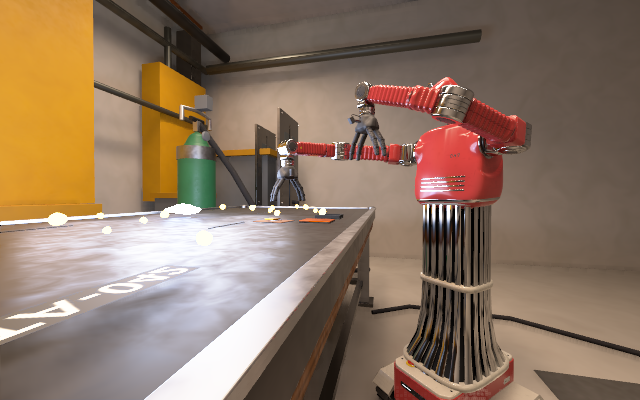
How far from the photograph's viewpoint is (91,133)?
2.781 m

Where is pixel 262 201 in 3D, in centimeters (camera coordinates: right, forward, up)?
(-80.5, 371.8, -2.1)

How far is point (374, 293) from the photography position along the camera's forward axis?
8.773 feet

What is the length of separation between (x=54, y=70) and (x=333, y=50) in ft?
10.861

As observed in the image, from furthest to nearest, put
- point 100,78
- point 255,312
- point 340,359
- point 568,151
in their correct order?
point 568,151 → point 100,78 → point 340,359 → point 255,312

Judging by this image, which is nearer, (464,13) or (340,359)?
(340,359)

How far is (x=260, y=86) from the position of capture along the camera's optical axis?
15.524 feet

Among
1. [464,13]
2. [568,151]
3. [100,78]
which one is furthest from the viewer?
[464,13]

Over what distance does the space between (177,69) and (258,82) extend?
53.73 inches

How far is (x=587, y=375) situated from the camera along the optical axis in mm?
1452

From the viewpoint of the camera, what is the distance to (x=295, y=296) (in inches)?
10.52

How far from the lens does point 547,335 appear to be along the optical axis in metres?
1.870

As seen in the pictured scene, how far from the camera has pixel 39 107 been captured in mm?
2361

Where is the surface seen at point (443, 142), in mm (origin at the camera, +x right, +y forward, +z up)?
(533, 1146, 248)

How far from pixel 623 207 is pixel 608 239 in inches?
18.04

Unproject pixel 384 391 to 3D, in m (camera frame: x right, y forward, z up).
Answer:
(0.295, 1.214, -0.875)

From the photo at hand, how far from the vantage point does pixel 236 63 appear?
4477mm

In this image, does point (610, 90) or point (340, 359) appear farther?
point (610, 90)

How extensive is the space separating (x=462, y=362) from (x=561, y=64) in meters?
4.549

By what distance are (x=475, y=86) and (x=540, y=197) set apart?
1.837m

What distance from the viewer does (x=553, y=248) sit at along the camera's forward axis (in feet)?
12.174

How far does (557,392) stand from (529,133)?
132.1cm

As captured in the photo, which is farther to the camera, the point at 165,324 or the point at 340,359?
the point at 340,359
